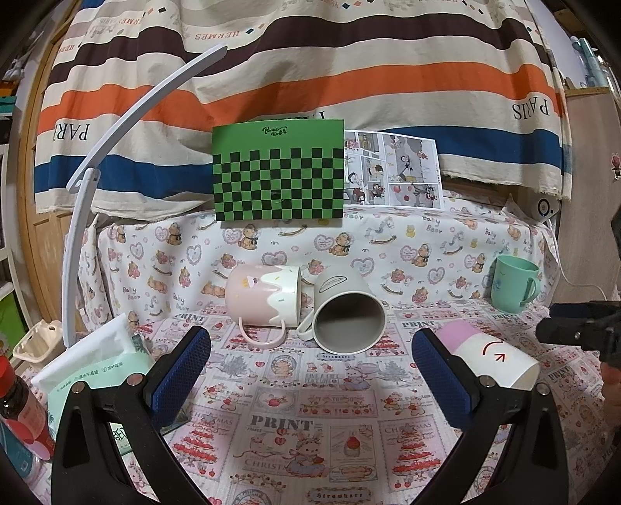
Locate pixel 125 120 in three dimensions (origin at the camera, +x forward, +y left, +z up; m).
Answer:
(0.153, 0.182, 0.138)

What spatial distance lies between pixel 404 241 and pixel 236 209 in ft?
0.803

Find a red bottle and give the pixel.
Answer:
[21,408]

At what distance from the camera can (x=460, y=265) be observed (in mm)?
355

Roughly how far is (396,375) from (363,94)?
1.548ft

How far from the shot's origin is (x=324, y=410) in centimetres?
18.6

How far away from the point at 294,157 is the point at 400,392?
11.59 inches

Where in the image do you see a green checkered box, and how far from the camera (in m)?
[278,171], 0.287 m

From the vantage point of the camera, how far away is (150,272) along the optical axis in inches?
14.19

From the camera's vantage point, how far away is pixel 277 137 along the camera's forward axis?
0.887ft

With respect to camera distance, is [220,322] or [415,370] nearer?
[415,370]

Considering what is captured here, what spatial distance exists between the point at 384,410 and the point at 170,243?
37.4 centimetres

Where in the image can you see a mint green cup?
[514, 284]

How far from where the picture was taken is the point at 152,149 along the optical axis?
0.985 ft

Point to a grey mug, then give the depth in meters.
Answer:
(347, 311), 0.324 meters

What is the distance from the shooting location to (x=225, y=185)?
29.2 cm

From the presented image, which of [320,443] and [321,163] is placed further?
[321,163]

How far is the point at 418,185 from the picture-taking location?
0.417m

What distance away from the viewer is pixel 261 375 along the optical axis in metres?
0.229

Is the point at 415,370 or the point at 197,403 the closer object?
the point at 197,403

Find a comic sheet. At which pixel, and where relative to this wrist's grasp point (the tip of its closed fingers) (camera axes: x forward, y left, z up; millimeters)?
(392,169), offset (282, -159, 206)

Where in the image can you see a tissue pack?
(93,369)

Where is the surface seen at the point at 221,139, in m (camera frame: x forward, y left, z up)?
(0.269, 0.115, 0.157)
